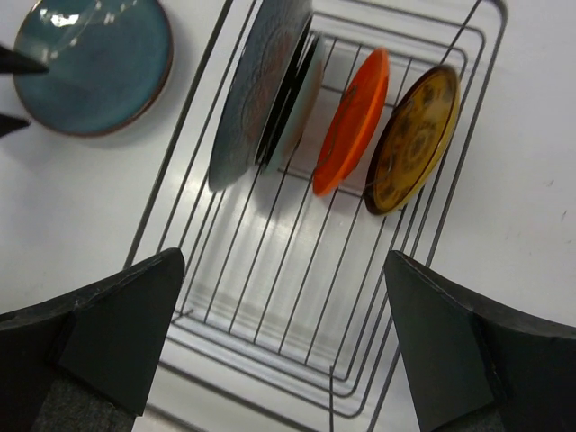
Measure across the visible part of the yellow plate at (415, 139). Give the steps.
Physical span ≈ 14.2 cm
Edges: (377, 214), (451, 67)
Apparent span = √((451 - 377)² + (214 - 67)²) = 165 px
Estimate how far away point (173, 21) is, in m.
0.46
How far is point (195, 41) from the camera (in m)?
0.46
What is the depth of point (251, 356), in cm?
40.5
